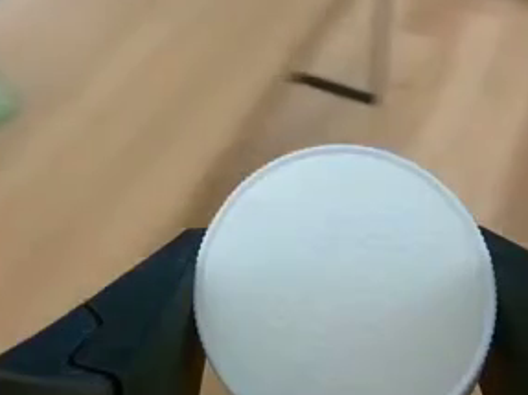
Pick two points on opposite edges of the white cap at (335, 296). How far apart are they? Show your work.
Actual span ≈ 4.4 cm
Endpoints: (195, 296), (495, 296)
Apparent span = 495 − 195 = 300 px
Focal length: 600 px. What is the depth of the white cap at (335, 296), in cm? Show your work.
Distance = focal length × actual span / apparent span = 600 × 4.4 / 300 = 8.8 cm
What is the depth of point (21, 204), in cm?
26.4
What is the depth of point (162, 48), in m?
0.33
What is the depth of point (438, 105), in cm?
49.0
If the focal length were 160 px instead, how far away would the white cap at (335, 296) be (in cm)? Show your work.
Distance = focal length × actual span / apparent span = 160 × 4.4 / 300 = 2.3 cm
